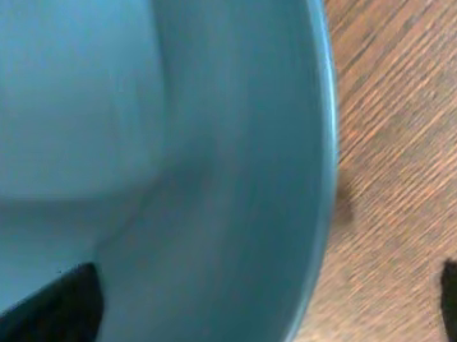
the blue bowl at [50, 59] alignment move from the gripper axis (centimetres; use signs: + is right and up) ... (-5.9, 4.2)
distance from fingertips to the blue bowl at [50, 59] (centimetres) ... 8.3
